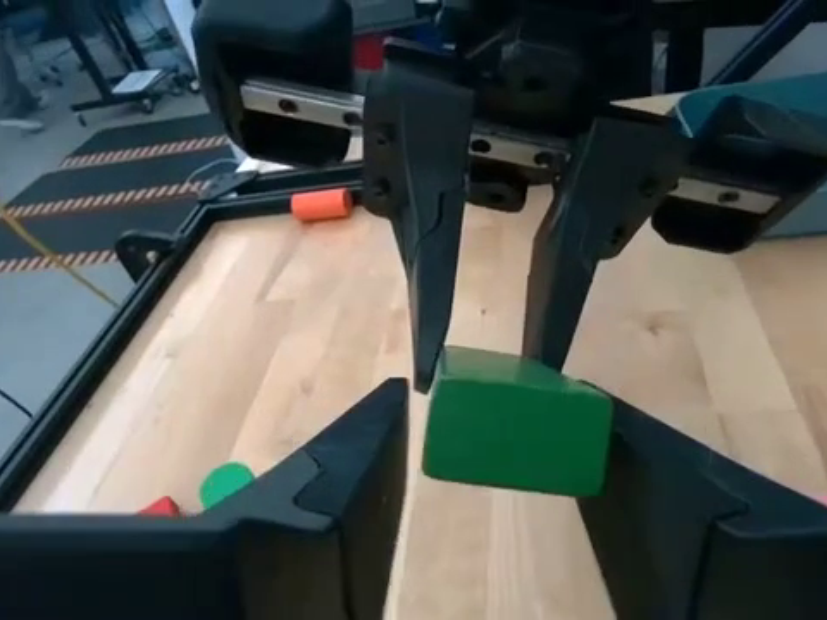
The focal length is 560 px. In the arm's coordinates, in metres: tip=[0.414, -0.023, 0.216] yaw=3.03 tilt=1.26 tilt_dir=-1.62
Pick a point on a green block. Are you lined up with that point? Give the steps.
Green block: pixel (517, 419)
Where the gripper would land, going straight down: below the image
Gap right in the image ~ 0.005 m
Gap up in the image ~ -0.020 m, after correcting for the viewing angle (in raw pixels, the point is above the landing spot)
Image right, in the arm's axes = (cos(yaw), sin(yaw)) = (cos(3.03), sin(3.03)) = (-0.994, 0.111)
Image up, in the arm's axes = (-sin(yaw), cos(yaw)) = (-0.111, -0.994)
Move = gap right * image right + gap up * image up = 0.005 * (-0.994, 0.111) + (-0.020) * (-0.111, -0.994) = (-0.003, 0.020) m
Goal = tip + move = (0.414, -0.023) + (-0.003, 0.020) = (0.411, -0.003) m
Length of the move = sqrt((-0.003)**2 + 0.020**2) = 0.02022 m
Lined up (within 0.02 m)? 0.02022 >= 0.02, so no
